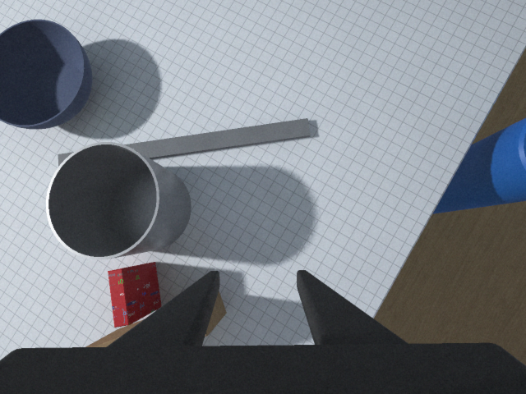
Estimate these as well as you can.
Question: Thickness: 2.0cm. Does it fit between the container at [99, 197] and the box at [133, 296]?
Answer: no

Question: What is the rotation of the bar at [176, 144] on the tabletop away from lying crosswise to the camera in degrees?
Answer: 7°

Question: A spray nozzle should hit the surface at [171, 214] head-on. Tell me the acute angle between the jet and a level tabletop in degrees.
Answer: 1°

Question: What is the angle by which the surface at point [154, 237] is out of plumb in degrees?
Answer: 1°

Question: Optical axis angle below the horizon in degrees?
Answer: 82°

